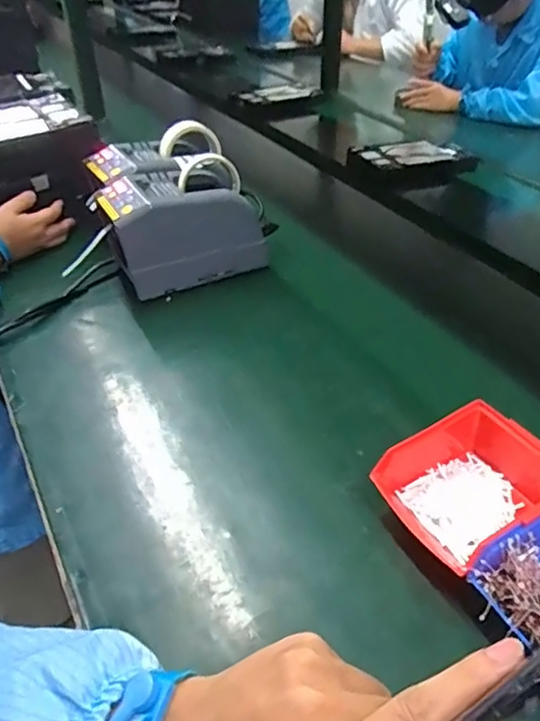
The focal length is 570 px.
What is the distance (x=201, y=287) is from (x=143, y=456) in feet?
1.025

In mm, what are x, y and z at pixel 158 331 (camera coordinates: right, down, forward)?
(-141, -38, 757)

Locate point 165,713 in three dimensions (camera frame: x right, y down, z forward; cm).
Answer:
(-4.7, 16.2, 26.9)

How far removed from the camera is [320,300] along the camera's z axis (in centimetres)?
76.6

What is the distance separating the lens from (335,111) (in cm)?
172.0

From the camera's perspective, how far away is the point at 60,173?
0.909 meters

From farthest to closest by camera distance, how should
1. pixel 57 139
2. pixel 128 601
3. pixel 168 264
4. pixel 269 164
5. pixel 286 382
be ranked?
pixel 269 164 > pixel 57 139 > pixel 168 264 > pixel 286 382 > pixel 128 601

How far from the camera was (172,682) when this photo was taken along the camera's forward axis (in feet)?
0.912

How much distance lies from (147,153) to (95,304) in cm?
25.9

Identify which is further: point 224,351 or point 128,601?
point 224,351

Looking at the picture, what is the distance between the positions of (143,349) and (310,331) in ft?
0.687

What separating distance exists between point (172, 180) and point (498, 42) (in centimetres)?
115.9

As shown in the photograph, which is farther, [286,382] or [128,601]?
[286,382]

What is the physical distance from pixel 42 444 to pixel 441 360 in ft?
1.461

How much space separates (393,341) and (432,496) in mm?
226

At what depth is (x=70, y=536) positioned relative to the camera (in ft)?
1.723

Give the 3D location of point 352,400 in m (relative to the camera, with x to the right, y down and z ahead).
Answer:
(0.093, 0.044, 0.634)

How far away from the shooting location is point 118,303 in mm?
817

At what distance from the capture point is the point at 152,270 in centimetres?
79.0

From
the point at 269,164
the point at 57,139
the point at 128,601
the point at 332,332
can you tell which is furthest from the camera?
the point at 269,164

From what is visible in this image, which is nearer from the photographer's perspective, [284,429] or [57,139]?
[284,429]

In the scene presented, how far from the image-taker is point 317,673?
0.239 m

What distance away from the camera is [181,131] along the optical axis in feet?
2.961
